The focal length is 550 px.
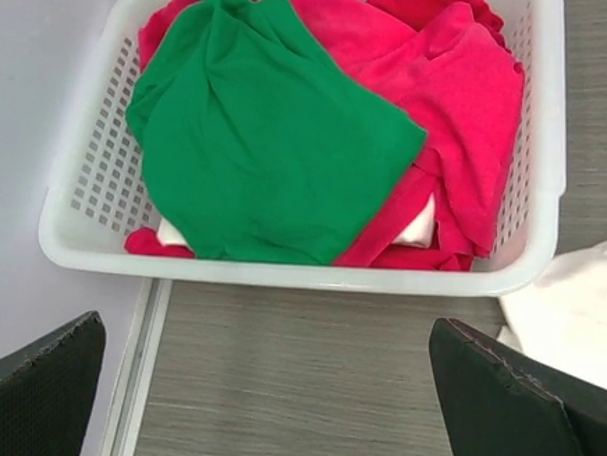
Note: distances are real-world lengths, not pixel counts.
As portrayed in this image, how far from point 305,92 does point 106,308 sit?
0.254 metres

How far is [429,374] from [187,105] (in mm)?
260

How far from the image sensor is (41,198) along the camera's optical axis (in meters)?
0.403

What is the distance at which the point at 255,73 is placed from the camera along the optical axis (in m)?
0.377

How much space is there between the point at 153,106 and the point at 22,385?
36.5 centimetres

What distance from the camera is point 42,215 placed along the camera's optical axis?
0.398m

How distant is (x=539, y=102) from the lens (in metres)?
0.332

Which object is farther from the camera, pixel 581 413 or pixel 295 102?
pixel 295 102

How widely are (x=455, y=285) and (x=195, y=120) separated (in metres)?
0.218

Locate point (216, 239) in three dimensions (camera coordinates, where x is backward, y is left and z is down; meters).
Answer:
(-0.395, 0.063, 0.008)

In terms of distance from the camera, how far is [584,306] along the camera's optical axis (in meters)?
0.360

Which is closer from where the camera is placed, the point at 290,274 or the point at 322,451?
the point at 290,274

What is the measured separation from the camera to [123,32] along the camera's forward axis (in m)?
0.467

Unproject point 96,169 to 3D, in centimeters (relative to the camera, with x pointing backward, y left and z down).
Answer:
(-43.7, 16.7, -4.7)

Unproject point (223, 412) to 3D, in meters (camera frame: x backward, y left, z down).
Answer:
(-0.408, 0.061, 0.140)

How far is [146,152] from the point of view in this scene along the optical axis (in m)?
0.430

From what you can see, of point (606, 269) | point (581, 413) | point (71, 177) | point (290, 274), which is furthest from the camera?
point (71, 177)

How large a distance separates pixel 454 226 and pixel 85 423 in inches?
11.43

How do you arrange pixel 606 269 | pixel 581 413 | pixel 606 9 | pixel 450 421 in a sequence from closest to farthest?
pixel 581 413 → pixel 450 421 → pixel 606 269 → pixel 606 9

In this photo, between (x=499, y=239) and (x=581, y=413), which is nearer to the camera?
(x=581, y=413)

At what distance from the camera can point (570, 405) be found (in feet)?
0.276

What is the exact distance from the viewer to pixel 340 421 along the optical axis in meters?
0.384
